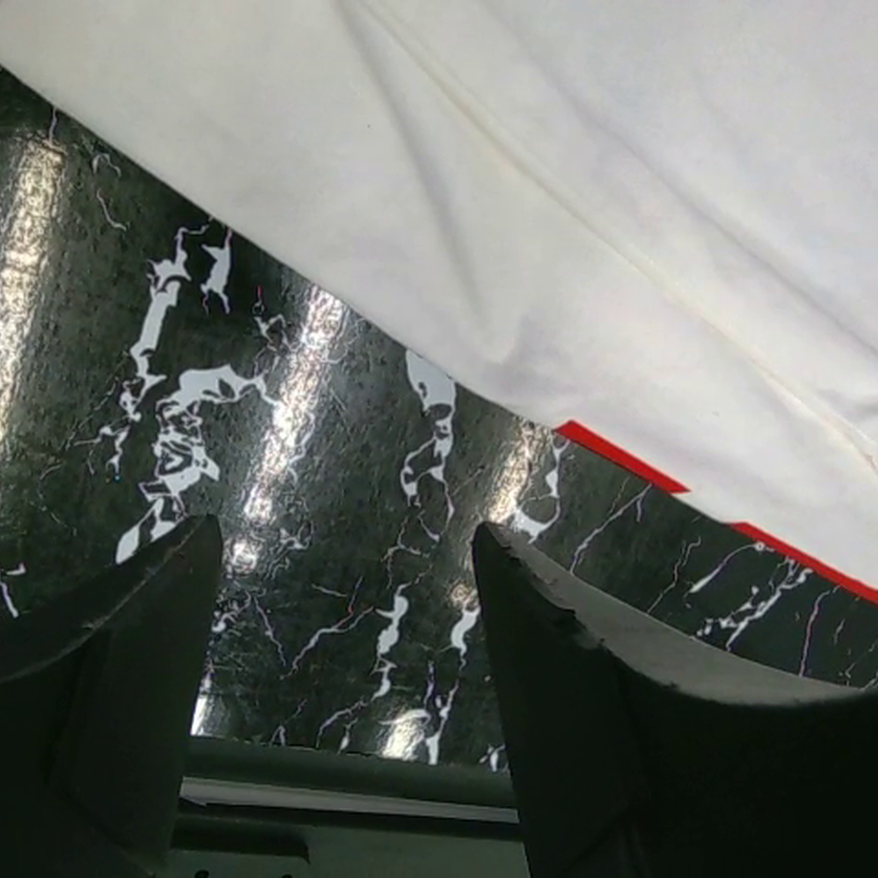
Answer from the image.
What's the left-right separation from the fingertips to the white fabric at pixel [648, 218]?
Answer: Right by 0.108 m.
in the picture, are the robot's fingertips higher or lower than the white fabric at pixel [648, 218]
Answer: Lower.
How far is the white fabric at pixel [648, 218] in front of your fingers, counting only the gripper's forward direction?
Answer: 0.151 m.
